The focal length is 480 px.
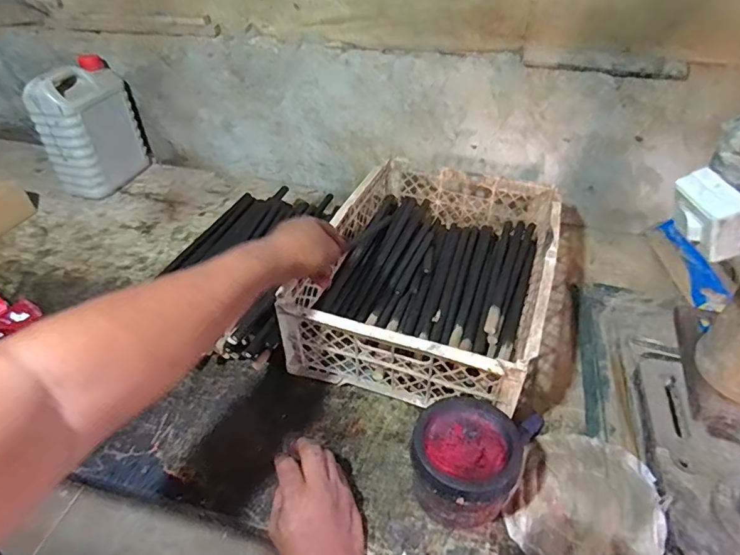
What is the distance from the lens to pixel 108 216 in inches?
37.33

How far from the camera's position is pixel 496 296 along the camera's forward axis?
0.697 metres

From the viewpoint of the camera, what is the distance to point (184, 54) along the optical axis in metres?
0.955

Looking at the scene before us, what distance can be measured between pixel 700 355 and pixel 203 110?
3.207ft

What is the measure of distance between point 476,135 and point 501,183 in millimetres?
117

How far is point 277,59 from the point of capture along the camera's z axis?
0.905 metres

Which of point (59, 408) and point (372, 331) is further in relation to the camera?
point (372, 331)

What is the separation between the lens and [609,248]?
888mm

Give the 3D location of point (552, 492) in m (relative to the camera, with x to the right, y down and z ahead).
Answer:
(0.199, 0.234, 0.515)

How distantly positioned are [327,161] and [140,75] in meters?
0.419

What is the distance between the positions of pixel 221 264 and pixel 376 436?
30.0cm

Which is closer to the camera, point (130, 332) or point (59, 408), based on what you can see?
point (59, 408)

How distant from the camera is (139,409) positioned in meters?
0.365

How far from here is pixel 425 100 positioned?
0.862 metres

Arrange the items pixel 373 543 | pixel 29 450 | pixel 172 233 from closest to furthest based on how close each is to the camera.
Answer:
pixel 29 450
pixel 373 543
pixel 172 233

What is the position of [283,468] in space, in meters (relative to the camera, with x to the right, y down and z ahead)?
(-0.091, 0.201, 0.500)

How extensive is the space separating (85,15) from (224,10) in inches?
12.37

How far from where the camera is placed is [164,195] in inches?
39.94

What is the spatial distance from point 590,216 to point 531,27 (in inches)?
14.59

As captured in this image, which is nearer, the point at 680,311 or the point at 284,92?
the point at 680,311

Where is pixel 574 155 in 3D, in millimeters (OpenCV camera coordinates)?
(372, -221, 857)

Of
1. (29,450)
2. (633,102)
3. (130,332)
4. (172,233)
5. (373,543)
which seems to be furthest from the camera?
(172,233)

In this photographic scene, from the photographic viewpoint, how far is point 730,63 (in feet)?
2.434
